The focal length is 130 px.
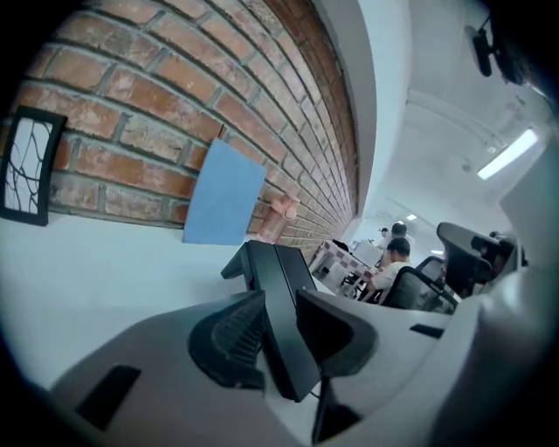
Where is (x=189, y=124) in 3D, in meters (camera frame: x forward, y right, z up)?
(0.164, -0.156, 0.170)

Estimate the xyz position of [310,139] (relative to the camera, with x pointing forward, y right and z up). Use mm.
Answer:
(403, 103, 295)

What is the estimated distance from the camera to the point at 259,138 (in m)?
0.278

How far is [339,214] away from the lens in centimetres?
131.3

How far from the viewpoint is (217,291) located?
0.607ft

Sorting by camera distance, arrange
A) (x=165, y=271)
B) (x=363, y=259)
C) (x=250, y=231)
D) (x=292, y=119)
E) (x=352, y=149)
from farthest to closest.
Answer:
(x=363, y=259)
(x=352, y=149)
(x=250, y=231)
(x=292, y=119)
(x=165, y=271)

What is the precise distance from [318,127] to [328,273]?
9.957 feet

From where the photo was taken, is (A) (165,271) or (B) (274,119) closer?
(A) (165,271)

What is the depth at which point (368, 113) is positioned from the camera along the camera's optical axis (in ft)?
1.295

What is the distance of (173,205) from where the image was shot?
216mm

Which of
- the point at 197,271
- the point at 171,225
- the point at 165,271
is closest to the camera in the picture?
the point at 165,271

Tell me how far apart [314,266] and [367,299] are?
2.177ft

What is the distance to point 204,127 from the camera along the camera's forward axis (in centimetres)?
18.5

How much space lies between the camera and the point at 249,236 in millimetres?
434

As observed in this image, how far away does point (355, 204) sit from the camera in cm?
179.9

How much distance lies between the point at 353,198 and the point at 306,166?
1.258 meters

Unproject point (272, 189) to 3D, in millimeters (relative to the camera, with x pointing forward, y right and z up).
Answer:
(408, -25, 112)

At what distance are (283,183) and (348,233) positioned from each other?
8.146 ft

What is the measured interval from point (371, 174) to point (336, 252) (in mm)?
855

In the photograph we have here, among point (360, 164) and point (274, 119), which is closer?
point (274, 119)

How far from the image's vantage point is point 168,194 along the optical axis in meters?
0.199

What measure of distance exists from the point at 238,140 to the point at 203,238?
221 millimetres
